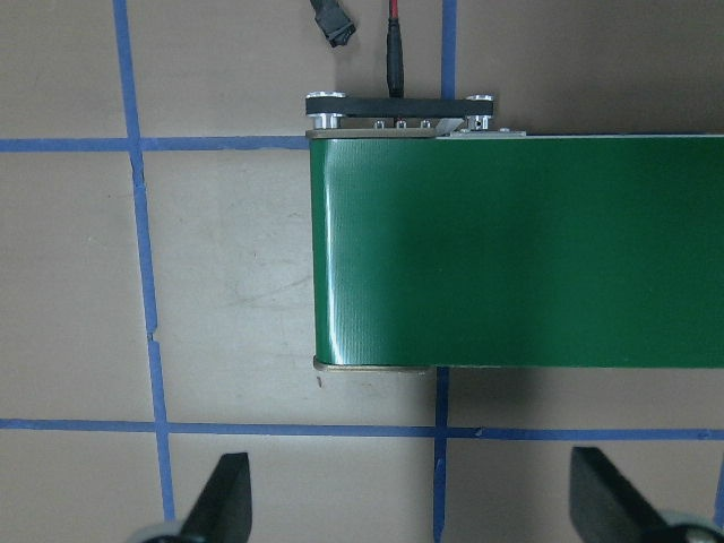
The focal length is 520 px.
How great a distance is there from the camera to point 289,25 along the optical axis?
0.379 metres

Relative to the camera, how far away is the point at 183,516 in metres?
0.473

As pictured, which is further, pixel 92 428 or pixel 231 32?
pixel 92 428

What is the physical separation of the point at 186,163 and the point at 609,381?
379mm

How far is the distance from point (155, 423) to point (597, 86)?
1.461ft

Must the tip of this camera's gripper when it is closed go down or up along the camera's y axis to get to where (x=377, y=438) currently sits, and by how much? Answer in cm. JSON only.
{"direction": "down", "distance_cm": 8.3}

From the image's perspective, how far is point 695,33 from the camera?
36.9 cm

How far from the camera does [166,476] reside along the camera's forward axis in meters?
0.464

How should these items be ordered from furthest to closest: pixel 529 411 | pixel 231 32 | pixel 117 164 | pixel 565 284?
pixel 529 411 → pixel 117 164 → pixel 231 32 → pixel 565 284

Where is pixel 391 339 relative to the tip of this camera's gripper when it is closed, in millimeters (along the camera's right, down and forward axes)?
(5, -13, 189)

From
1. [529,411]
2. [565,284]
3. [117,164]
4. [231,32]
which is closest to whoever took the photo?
[565,284]

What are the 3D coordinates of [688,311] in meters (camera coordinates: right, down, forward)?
(0.210, 0.025, 0.340)

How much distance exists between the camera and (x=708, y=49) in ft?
1.217

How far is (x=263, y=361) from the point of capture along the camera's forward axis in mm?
437

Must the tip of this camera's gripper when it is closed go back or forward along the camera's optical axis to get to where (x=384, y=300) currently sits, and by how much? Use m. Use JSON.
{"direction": "forward", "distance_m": 0.186}

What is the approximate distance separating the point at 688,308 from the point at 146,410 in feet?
1.391

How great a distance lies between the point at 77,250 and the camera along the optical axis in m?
0.424

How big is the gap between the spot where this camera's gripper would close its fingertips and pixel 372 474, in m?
0.316

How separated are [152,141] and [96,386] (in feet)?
0.700

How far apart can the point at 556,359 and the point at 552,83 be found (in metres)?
0.198

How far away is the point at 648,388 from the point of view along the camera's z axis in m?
0.427

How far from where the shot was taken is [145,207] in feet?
1.356

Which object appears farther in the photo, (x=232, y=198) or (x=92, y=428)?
(x=92, y=428)

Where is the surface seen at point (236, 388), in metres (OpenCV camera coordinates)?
(-0.108, 0.097, 0.443)

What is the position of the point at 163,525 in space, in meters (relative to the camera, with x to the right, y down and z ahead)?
(-0.182, 0.227, 0.472)

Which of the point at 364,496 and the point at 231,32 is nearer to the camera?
the point at 231,32

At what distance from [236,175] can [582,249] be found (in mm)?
254
